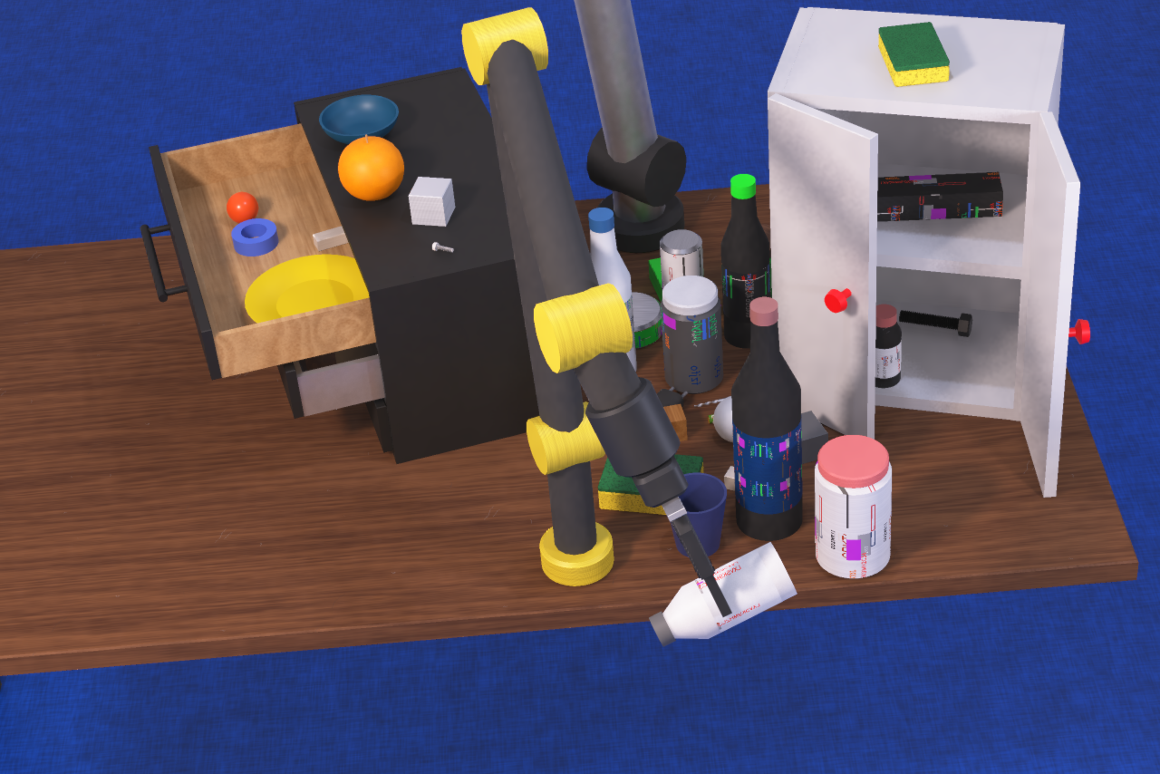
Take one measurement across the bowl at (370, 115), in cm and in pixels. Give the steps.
True size ≈ 9.9 cm
Opposite edges: (321, 125), (398, 110)
Apparent size = √((398 - 321)² + (125 - 110)²) = 78 px
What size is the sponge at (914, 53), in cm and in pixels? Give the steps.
True size ≈ 6.8 cm
Opposite edges: (883, 57), (944, 50)
Apparent size = √((944 - 883)² + (57 - 50)²) = 61 px
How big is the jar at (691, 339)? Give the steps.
True size ≈ 14.6 cm
Opposite edges: (689, 275), (694, 393)
Apparent size = √((694 - 689)² + (393 - 275)²) = 118 px
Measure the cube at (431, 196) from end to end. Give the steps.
True size ≈ 5.5 cm
Opposite edges: (430, 225), (433, 178)
Apparent size = √((433 - 430)² + (225 - 178)²) = 47 px
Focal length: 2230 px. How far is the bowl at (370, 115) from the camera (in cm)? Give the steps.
Distance = focal length · true size / apparent size = 2230 · 9.9 / 78 = 283.0 cm
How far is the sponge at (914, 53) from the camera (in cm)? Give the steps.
Distance = focal length · true size / apparent size = 2230 · 6.8 / 61 = 248.6 cm
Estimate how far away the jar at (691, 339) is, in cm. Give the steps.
Distance = focal length · true size / apparent size = 2230 · 14.6 / 118 = 275.9 cm
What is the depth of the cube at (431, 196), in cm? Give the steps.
Distance = focal length · true size / apparent size = 2230 · 5.5 / 47 = 261.0 cm
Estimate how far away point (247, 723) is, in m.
3.573
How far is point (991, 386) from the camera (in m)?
2.681
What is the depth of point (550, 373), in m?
2.331
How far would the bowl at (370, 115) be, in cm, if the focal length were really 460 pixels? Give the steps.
Distance = focal length · true size / apparent size = 460 · 9.9 / 78 = 58.4 cm
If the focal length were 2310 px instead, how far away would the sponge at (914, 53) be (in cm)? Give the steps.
Distance = focal length · true size / apparent size = 2310 · 6.8 / 61 = 257.5 cm
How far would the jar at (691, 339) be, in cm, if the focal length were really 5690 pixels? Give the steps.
Distance = focal length · true size / apparent size = 5690 · 14.6 / 118 = 704.0 cm
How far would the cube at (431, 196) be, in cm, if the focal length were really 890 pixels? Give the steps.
Distance = focal length · true size / apparent size = 890 · 5.5 / 47 = 104.1 cm
